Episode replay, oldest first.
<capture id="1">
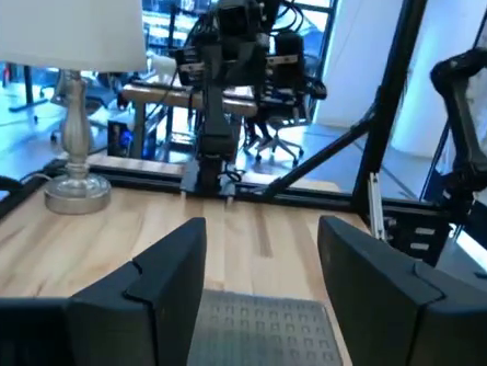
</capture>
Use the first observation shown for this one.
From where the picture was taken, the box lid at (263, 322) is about 39.5 centimeters away.
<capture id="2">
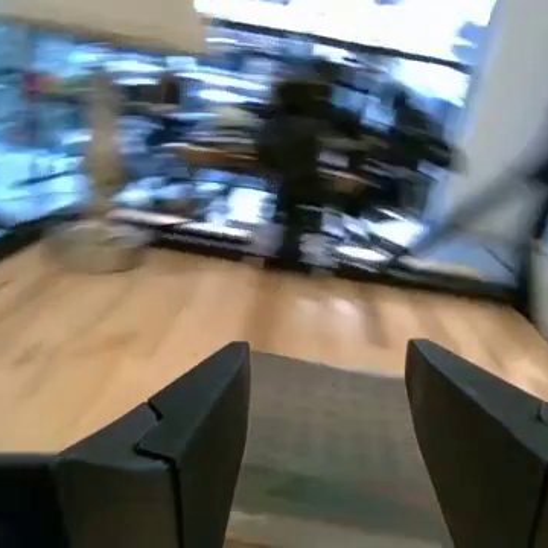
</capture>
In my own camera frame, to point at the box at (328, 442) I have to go down.
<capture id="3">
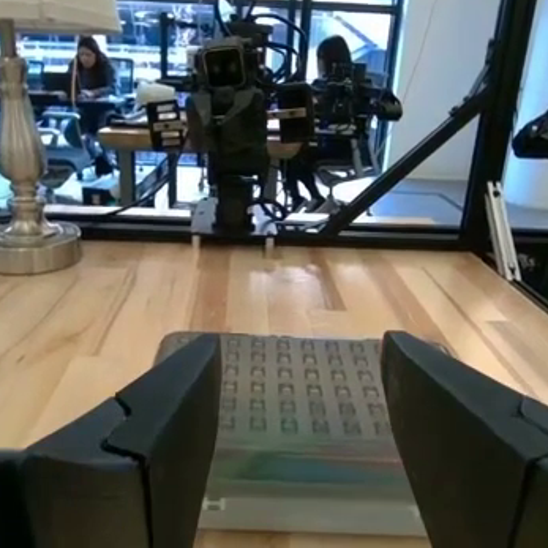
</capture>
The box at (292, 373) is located 22.0 centimeters from the end effector's fingertips.
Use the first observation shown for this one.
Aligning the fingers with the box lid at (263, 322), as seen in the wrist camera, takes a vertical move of 23.7 centimeters down.
